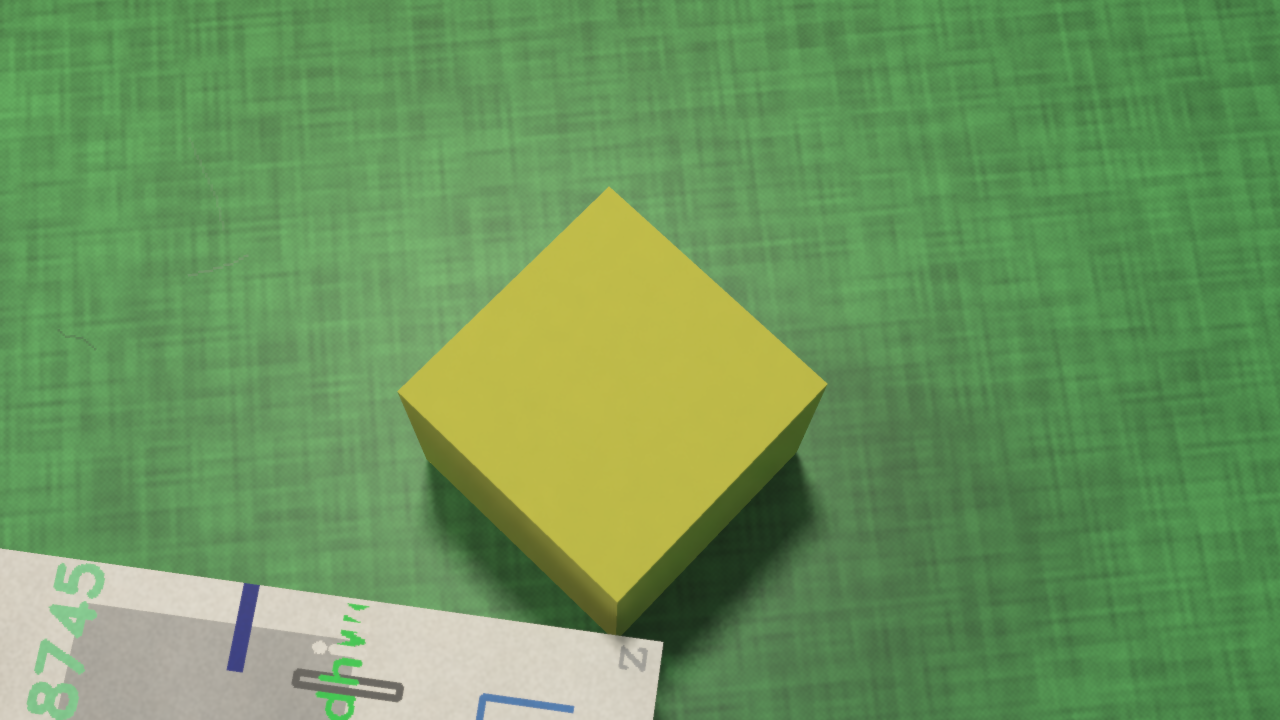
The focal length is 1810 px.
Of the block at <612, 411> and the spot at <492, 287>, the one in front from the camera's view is the block at <612, 411>.
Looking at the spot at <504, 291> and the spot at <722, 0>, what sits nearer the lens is the spot at <504, 291>.
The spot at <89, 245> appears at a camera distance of thirty centimetres.
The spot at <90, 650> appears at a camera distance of twenty-six centimetres.
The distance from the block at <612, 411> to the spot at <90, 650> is eight centimetres.
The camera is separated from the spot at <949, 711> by twenty-eight centimetres.
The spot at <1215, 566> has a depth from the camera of twenty-nine centimetres.
